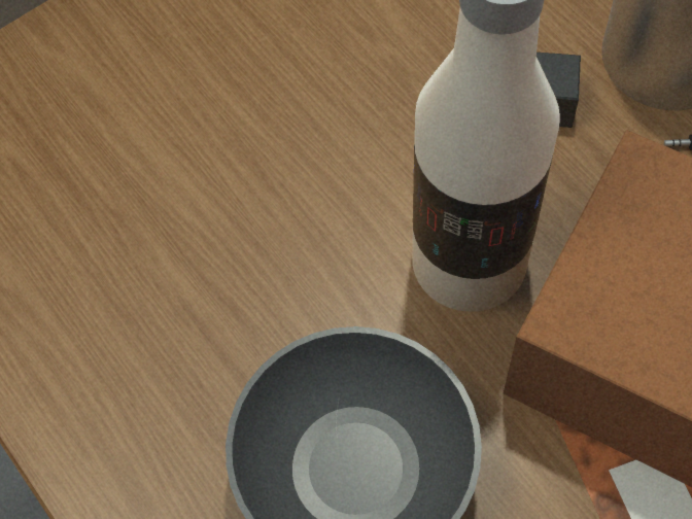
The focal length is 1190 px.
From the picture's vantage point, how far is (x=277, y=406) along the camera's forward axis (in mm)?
567

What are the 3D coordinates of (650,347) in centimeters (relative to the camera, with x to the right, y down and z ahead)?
(13.1, 3.8, 51.1)

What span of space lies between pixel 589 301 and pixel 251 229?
19.5 centimetres

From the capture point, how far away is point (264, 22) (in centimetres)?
68.9

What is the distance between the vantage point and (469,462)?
53.6cm

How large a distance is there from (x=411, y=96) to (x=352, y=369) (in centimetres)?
17.3

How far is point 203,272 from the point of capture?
0.621m

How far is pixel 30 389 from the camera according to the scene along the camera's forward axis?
59.6cm

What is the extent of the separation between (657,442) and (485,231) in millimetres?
124

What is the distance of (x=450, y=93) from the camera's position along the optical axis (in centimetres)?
46.3

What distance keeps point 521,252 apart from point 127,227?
0.213m

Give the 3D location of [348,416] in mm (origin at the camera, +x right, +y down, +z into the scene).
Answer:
(1, 77, 579)

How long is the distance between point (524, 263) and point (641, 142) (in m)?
0.081

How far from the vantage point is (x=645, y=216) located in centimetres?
53.8

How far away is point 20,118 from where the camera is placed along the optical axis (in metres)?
0.667

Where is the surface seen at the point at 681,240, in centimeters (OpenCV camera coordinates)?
(15.1, -0.9, 53.3)

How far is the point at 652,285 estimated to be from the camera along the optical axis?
524mm
